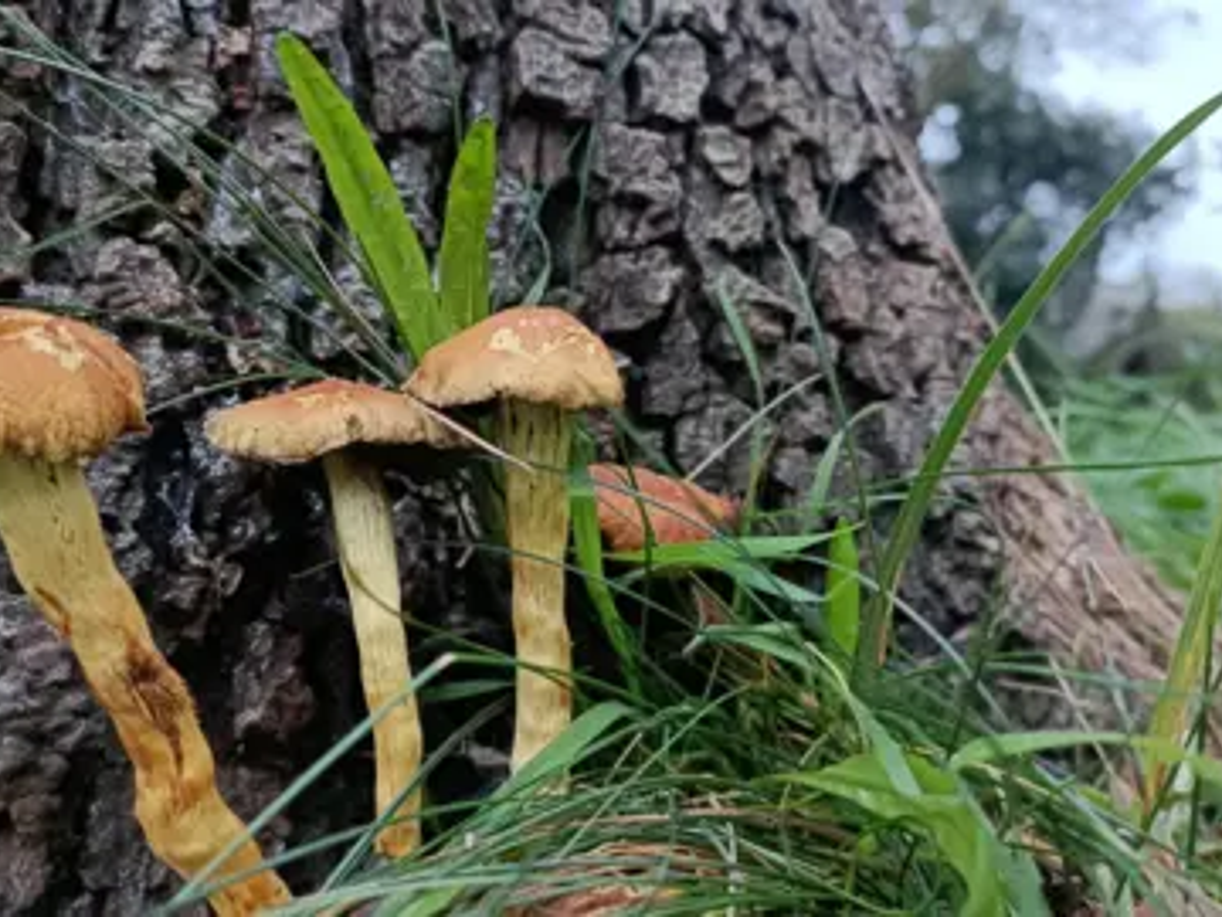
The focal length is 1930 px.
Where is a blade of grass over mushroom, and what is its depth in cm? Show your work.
Position in the image: (364, 195)
Edge pixels: (290, 35), (432, 344)
Size in the image = √((432 - 290)² + (344 - 35)²) = 340 px
Physical size ≈ 6.1 cm
Depth = focal length × physical size / size in the image = 1930 × 6.1 / 340 = 34.6 cm
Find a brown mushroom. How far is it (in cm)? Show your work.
Position in the image: (358, 548)
Edge pixels: (320, 385), (419, 843)
Size in the image = √((419 - 320)² + (843 - 385)²) = 469 px
Physical size ≈ 8.2 cm
Depth = focal length × physical size / size in the image = 1930 × 8.2 / 469 = 33.7 cm
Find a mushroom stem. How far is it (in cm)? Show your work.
Position in the image: (378, 640)
Edge pixels: (351, 456), (409, 850)
Size in the image = √((409 - 351)² + (850 - 456)²) = 398 px
Physical size ≈ 7.1 cm
Depth = focal length × physical size / size in the image = 1930 × 7.1 / 398 = 34.4 cm
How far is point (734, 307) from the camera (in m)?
0.441
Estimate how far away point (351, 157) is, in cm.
34.5
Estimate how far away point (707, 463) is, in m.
0.420
